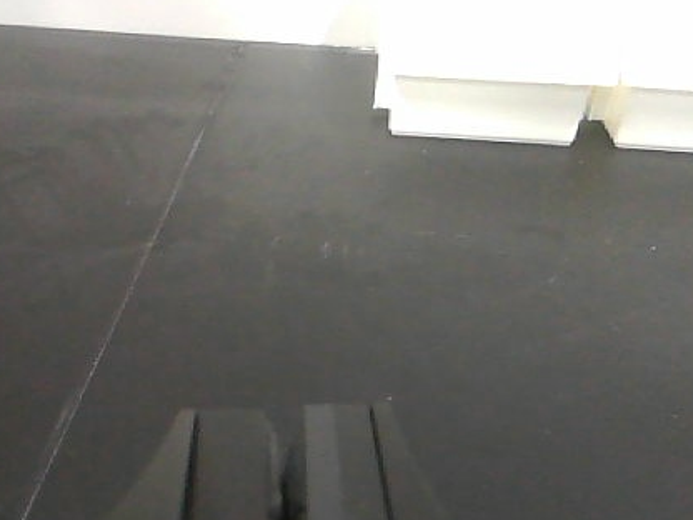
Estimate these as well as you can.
Q: the spot at pixel (304, 374) further from lens than the spot at pixel (645, 297)
Write 1 for yes and 0 for no.
A: 0
Q: distance camera the spot at pixel (528, 345)
A: 0.395 metres
Q: Is the spot at pixel (137, 380) or the spot at pixel (373, 165) the nearer one?
A: the spot at pixel (137, 380)
Q: farther from camera: the spot at pixel (650, 357) than the spot at pixel (199, 117)? Write 1 for yes and 0 for no.
A: 0
Q: From the spot at pixel (304, 374), how far is the spot at pixel (645, 297)?
A: 0.190 metres
